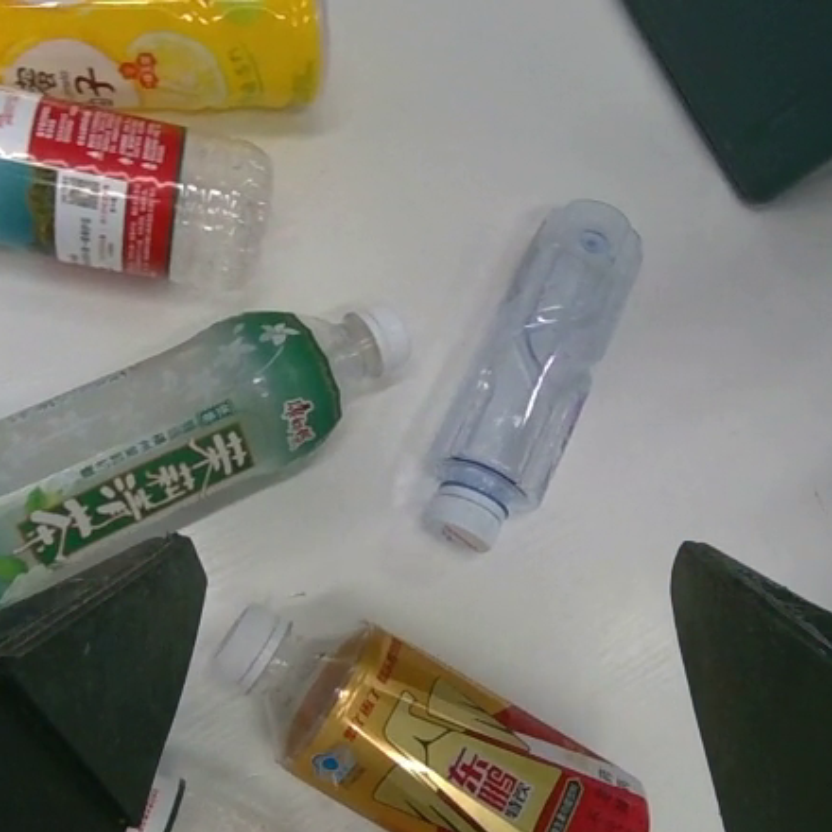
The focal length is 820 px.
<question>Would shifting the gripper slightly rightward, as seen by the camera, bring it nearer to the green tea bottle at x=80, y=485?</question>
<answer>no</answer>
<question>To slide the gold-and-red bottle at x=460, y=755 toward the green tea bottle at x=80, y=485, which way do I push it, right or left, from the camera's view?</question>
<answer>left</answer>
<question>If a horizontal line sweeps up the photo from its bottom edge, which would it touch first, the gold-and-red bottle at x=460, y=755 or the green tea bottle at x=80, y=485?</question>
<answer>the gold-and-red bottle</answer>
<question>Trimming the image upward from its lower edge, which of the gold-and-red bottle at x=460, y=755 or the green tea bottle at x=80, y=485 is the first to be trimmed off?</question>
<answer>the gold-and-red bottle</answer>
